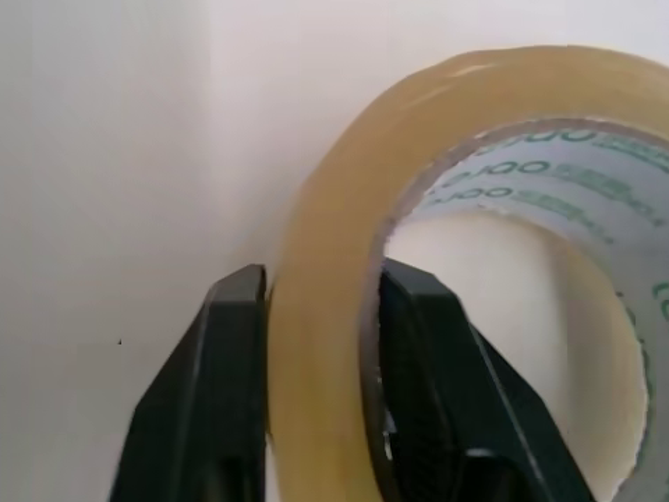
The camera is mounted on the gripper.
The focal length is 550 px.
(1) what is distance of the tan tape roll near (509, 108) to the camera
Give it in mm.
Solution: Maybe 80 mm.
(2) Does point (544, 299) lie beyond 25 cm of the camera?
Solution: No.
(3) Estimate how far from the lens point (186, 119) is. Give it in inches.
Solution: It's roughly 4.5 in from the lens.
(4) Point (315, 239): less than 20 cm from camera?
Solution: Yes.
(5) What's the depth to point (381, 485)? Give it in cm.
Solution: Roughly 7.1 cm.
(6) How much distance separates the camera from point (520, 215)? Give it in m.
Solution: Close to 0.120 m.
